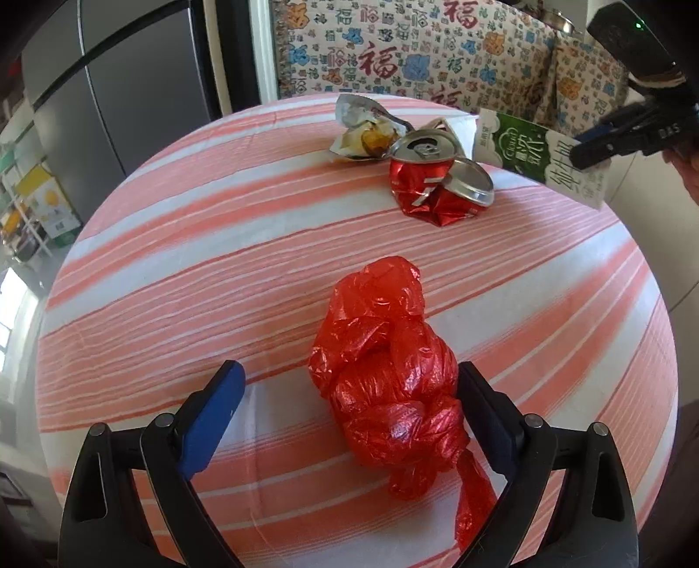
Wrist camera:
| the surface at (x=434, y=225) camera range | 6.1 inches |
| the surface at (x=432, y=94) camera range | 25.2 inches |
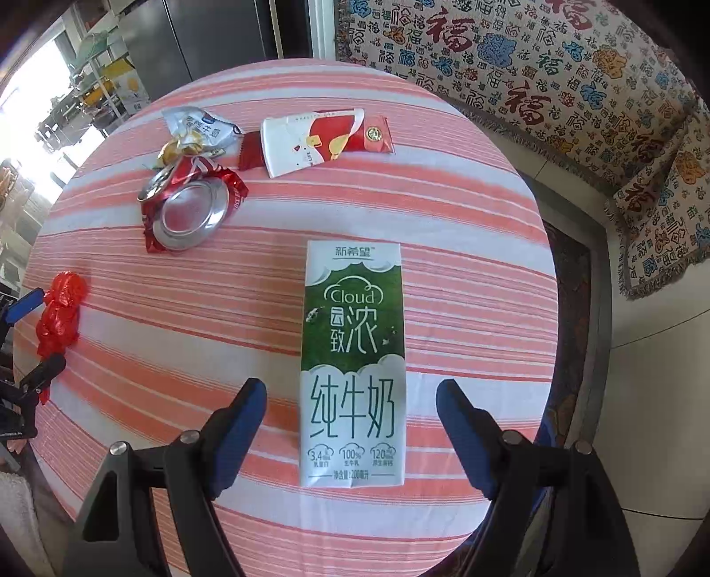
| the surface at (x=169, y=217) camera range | 5.8 inches |
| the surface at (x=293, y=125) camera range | 6.3 inches |
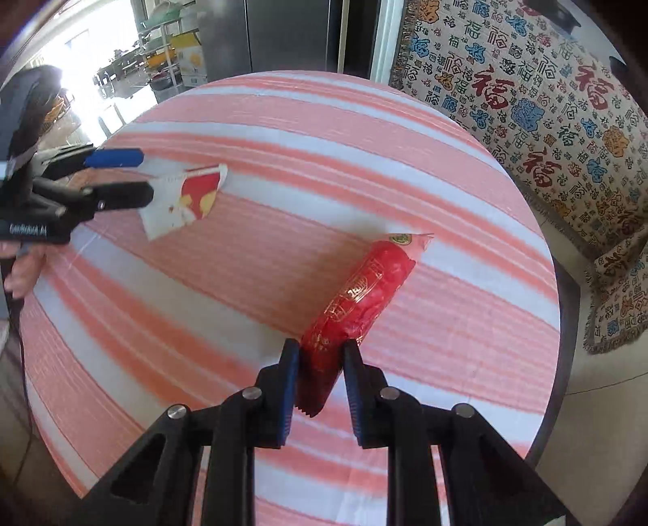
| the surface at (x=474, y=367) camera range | 5.4 inches |
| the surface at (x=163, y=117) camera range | 9.9 inches |
